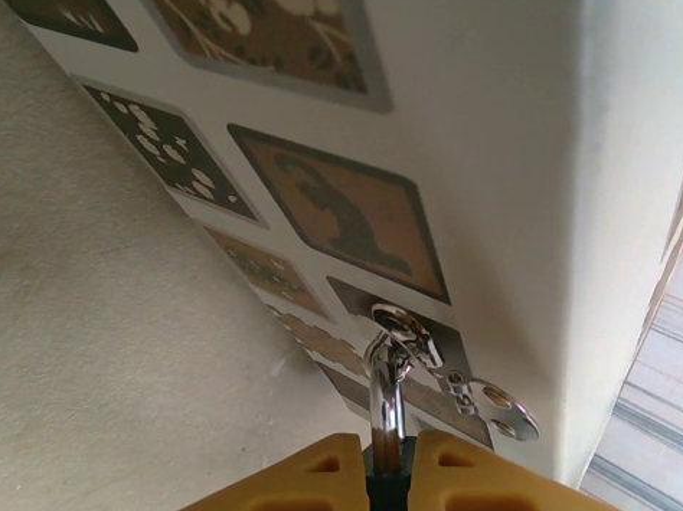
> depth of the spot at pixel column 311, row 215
about 0.083 meters
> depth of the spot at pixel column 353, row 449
about 0.079 meters
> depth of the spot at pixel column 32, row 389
about 0.125 meters
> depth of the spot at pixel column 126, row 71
about 0.083 meters
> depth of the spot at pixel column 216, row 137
about 0.082 meters
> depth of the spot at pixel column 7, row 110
about 0.100 meters
